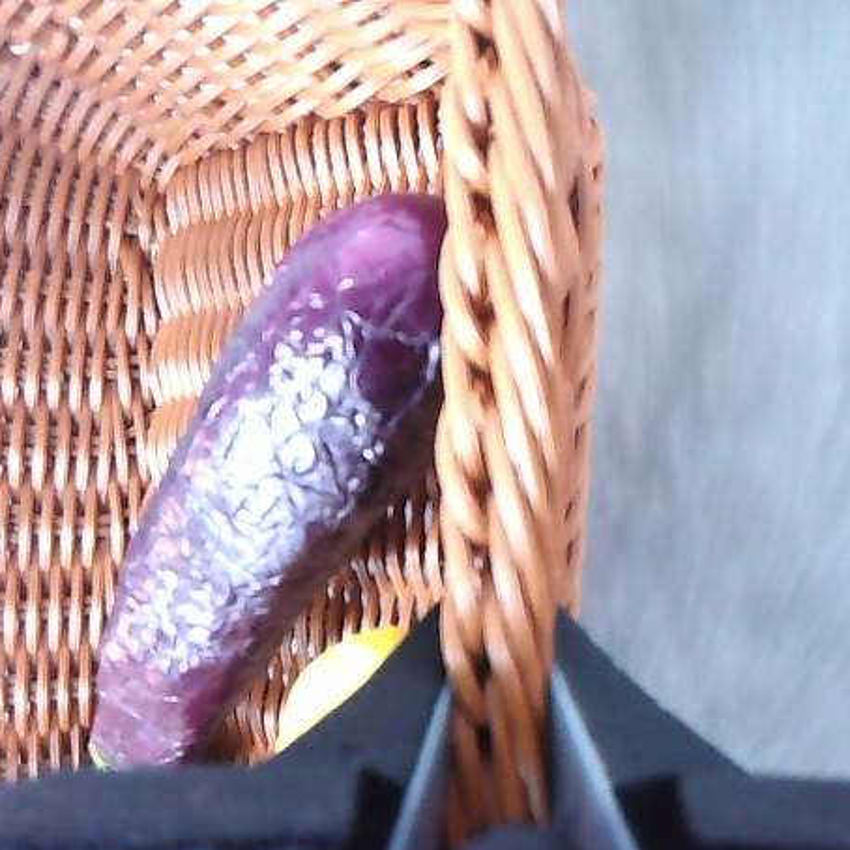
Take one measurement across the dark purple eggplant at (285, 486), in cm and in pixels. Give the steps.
Real span ≈ 4.1 cm
Edges: (186, 437), (368, 528)
Apparent span = sqrt((368 - 186)^2 + (528 - 437)^2) = 203 px
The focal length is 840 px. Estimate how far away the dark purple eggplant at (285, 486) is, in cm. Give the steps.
Depth = focal length * real span / apparent span = 840 * 4.1 / 203 = 17.0 cm
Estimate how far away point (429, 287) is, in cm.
14.9
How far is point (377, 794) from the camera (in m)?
0.064
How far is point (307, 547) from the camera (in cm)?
16.6
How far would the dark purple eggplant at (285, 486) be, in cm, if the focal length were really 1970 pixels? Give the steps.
Depth = focal length * real span / apparent span = 1970 * 4.1 / 203 = 39.8 cm
